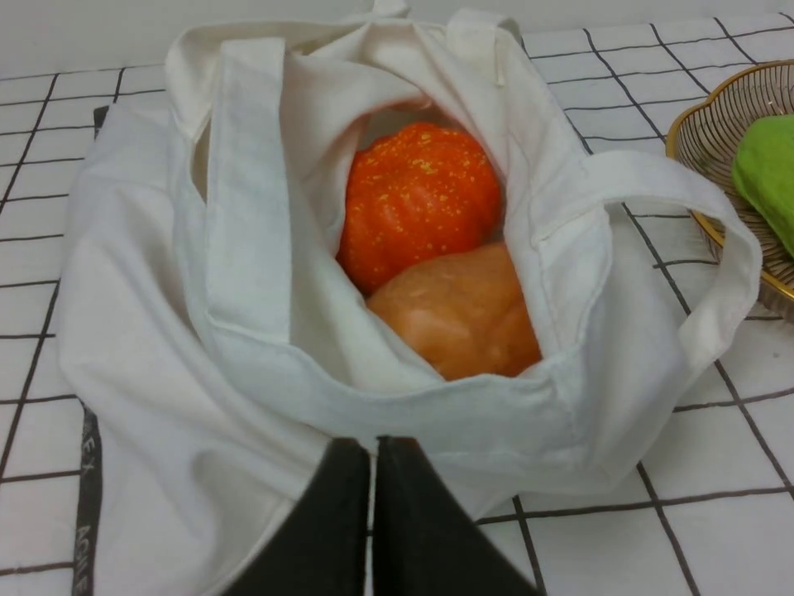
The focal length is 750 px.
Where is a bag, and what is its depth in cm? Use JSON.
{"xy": [233, 362], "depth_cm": 21.6}
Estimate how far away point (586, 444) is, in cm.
21.1
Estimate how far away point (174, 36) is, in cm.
51.7
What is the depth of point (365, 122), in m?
0.319
